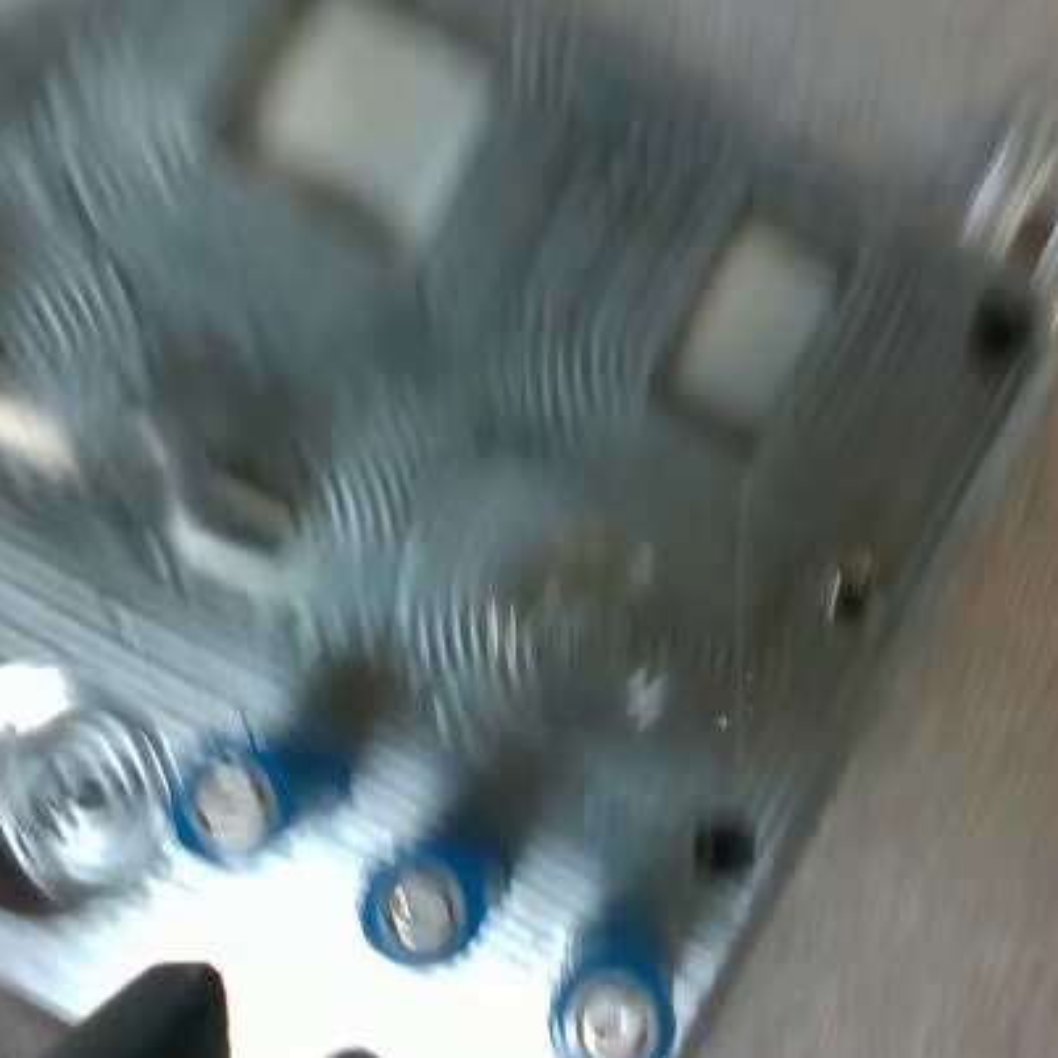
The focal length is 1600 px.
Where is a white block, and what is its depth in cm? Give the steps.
Position in the image: (377, 98)
Endpoints: (285, 52), (466, 165)
Size in pixels = sqrt((466 - 285)**2 + (165 - 52)**2) = 213 px
Actual size ~ 3.5 cm
Depth = focal length * actual size / size in pixels = 1600 * 3.5 / 213 = 26.3 cm
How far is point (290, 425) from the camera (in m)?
0.259
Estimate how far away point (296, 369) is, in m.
0.259
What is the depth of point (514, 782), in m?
0.261
